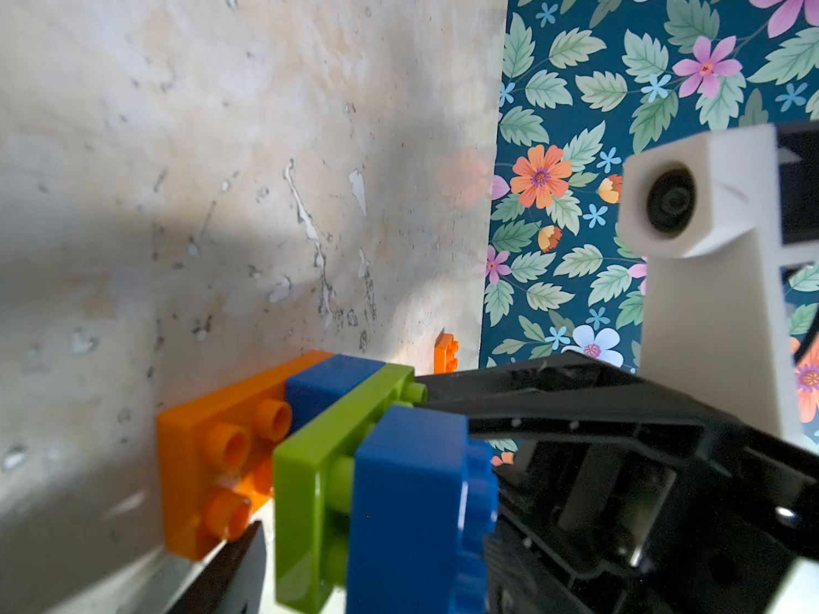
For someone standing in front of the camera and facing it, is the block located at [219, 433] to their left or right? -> right
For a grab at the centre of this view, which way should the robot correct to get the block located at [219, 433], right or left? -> left
